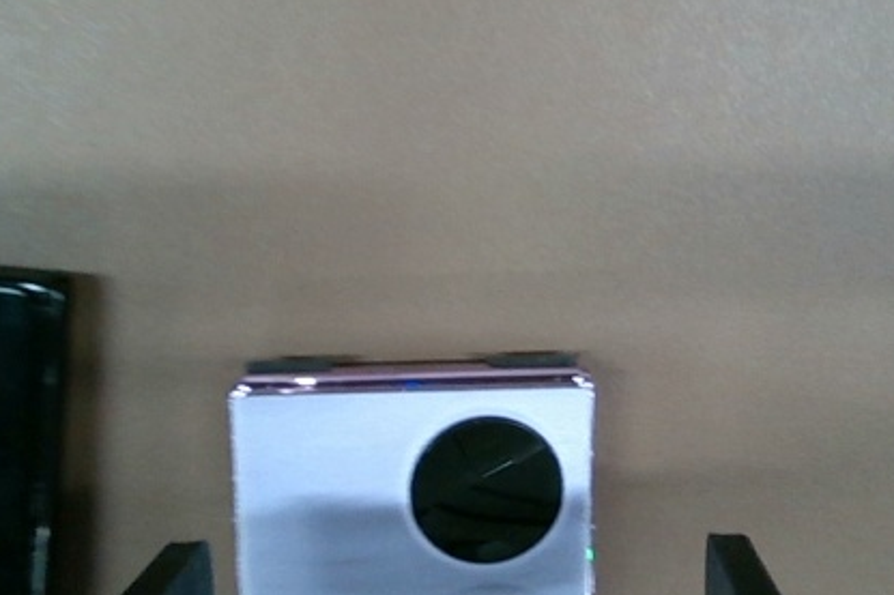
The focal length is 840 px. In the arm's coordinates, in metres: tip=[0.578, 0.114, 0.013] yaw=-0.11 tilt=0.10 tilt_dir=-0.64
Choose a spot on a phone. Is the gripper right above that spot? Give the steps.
Phone: pixel (415, 553)
Where the gripper would land: (462, 533)
Offset right in the picture ≈ -0.010 m
Offset up in the picture ≈ -0.004 m
Picture right, in the arm's axes = (cos(yaw), sin(yaw)) = (cos(-0.11), sin(-0.11)) = (0.994, -0.110)
Picture up, in the arm's axes = (-sin(yaw), cos(yaw)) = (0.110, 0.994)
Move = offset right * picture right + offset up * picture up = -0.010 * (0.994, -0.110) + (-0.004) * (0.110, 0.994) = (-0.010, -0.003) m
Goal = tip + move = (0.578, 0.114) + (-0.010, -0.003) = (0.568, 0.111) m
Length of the move = sqrt((-0.010)^2 + (-0.003)^2) = 0.010 m
Lined up (within 0.02 m)? 0.010 < 0.02, so yes
